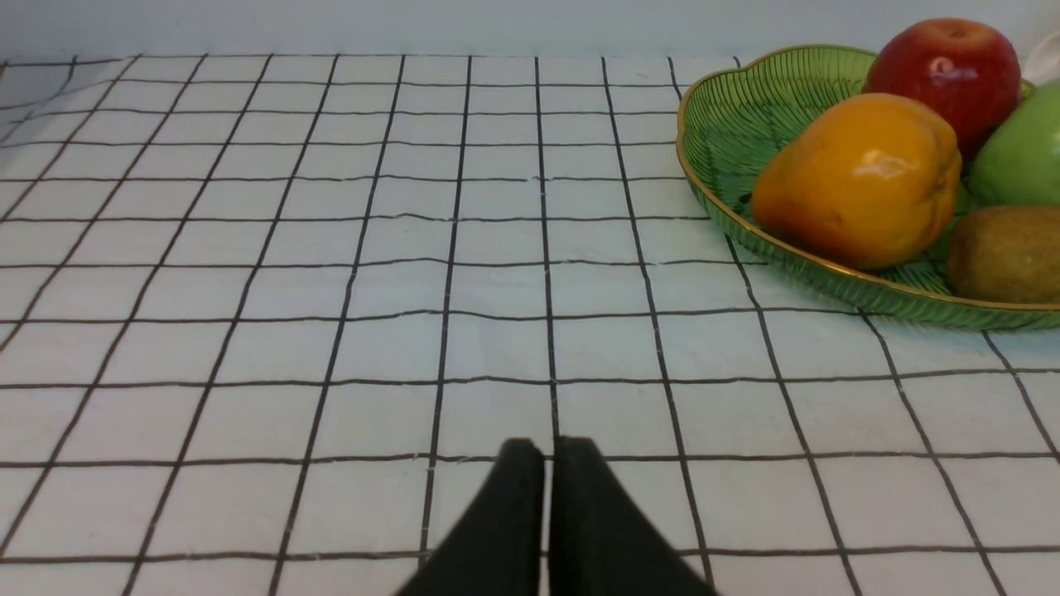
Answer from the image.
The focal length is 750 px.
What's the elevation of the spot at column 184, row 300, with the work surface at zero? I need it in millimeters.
0
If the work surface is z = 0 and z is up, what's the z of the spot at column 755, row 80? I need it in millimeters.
38
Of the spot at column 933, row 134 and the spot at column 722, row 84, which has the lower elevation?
spot at column 722, row 84
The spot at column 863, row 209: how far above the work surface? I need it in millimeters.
53
